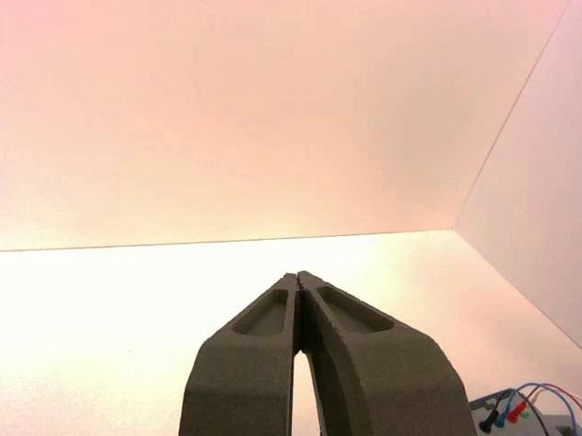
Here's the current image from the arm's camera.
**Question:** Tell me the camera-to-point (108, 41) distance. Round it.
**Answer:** 52cm

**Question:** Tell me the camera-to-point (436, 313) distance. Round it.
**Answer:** 73cm

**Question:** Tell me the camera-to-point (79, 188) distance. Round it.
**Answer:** 63cm

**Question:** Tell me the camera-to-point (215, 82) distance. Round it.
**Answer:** 60cm

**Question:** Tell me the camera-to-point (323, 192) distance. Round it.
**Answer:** 81cm

